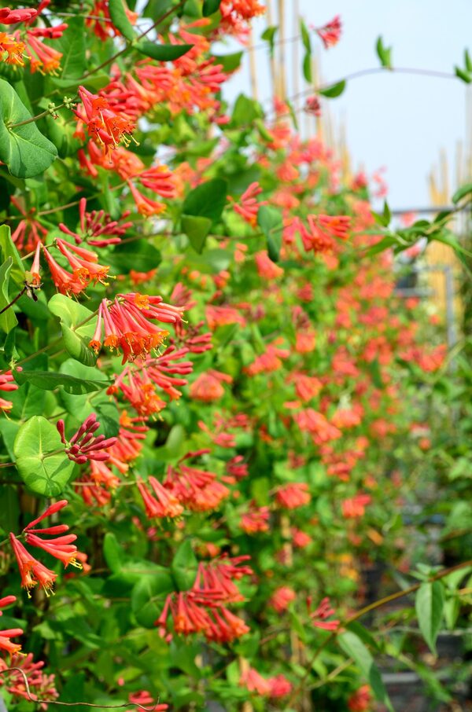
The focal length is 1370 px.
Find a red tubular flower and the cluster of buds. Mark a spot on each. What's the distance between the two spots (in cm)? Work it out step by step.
Red tubular flower: pixel (134, 324), depth ~ 86.6 cm
Cluster of buds: pixel (97, 227), depth ~ 105.9 cm
Gap across the image ~ 9.0 cm
Depth gap = 105.9 - 86.6 = 19.3 cm
Straight-line distance = sqrt(gap across the image**2 + depth gap**2) = sqrt(9.0**2 + 19.3**2) = 21.3 cm
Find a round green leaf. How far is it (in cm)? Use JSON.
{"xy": [42, 457], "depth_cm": 92.1}
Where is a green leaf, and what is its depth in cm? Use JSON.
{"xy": [59, 381], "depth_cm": 88.9}
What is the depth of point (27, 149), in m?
0.900
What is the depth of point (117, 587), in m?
1.215
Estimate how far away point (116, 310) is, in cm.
87.0
